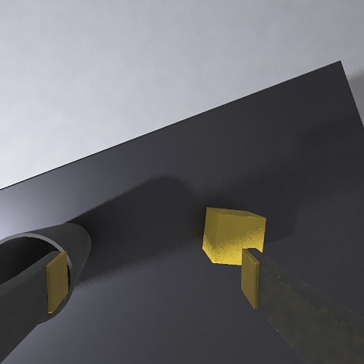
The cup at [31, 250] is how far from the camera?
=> Approximately 252 mm
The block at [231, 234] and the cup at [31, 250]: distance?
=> Approximately 222 mm
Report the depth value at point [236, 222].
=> Approximately 262 mm
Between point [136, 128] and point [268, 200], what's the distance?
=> Approximately 748 mm
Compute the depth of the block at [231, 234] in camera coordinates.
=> Approximately 262 mm
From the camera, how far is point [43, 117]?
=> Approximately 912 mm
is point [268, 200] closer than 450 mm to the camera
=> Yes
